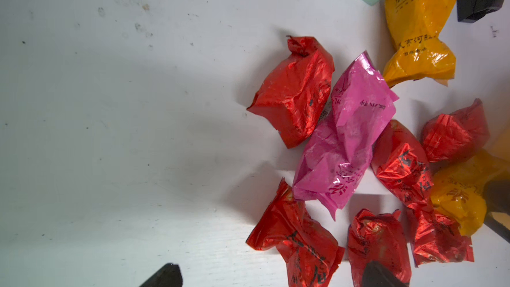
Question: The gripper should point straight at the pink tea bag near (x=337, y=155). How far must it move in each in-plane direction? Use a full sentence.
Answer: The sideways and vertical offset from the gripper's axis to the pink tea bag near (x=337, y=155) is 47 millimetres right and 26 millimetres up.

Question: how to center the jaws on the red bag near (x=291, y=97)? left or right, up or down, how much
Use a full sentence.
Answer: Aiming the tool tip at the red bag near (x=291, y=97) without moving forward requires 12 millimetres right and 64 millimetres up.

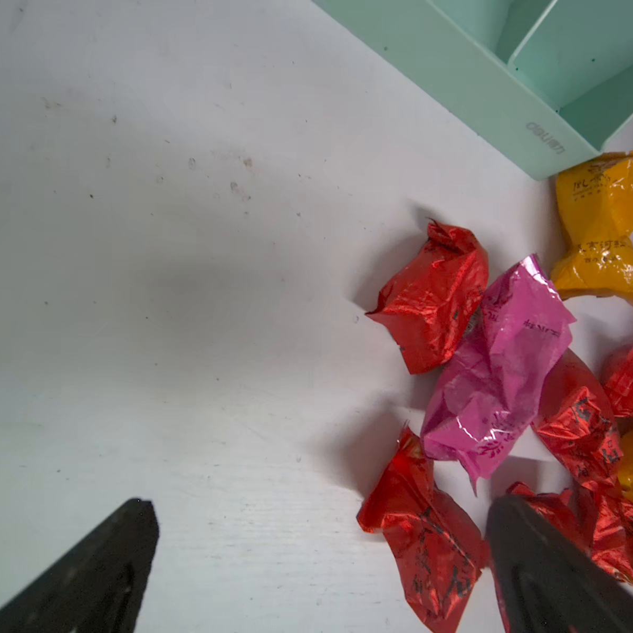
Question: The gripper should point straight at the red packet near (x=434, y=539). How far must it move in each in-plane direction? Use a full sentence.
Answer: The sideways and vertical offset from the gripper's axis to the red packet near (x=434, y=539) is 52 millimetres right and 81 millimetres down.

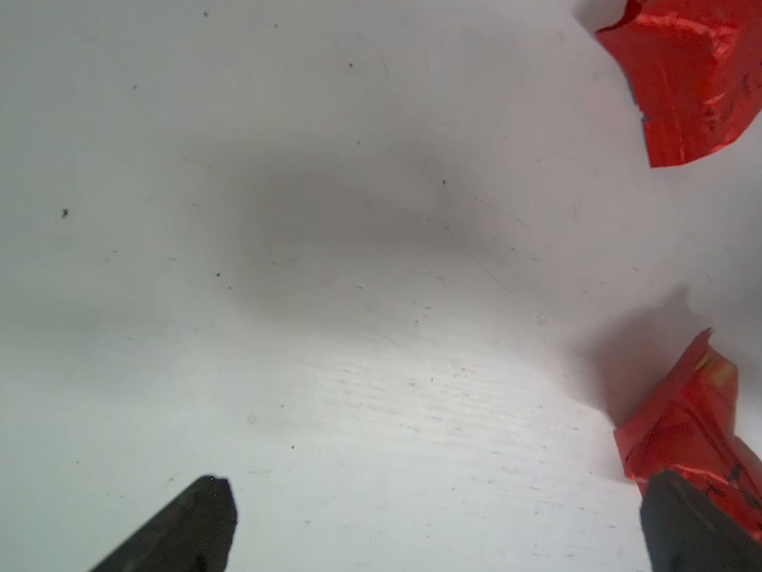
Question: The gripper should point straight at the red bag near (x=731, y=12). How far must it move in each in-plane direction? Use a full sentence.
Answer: The sideways and vertical offset from the gripper's axis to the red bag near (x=731, y=12) is 79 millimetres right and 88 millimetres up.

